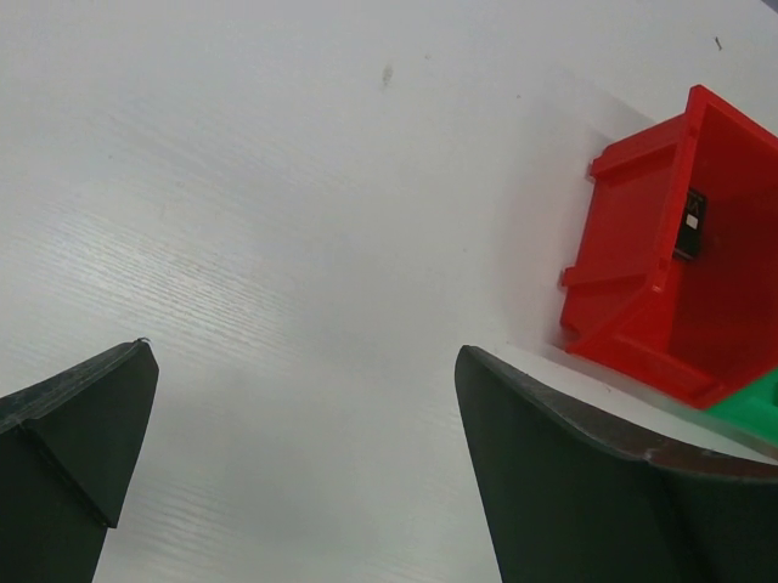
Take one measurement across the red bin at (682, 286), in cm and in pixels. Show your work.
Physical size ≈ 18.2 cm
Edge pixels: (657, 388), (731, 107)
Size in the image = √((731 − 657)² + (388 − 107)²) = 291 px
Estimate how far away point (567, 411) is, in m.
0.093
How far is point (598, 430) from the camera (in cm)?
8.3
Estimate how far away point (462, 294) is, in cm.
34.4
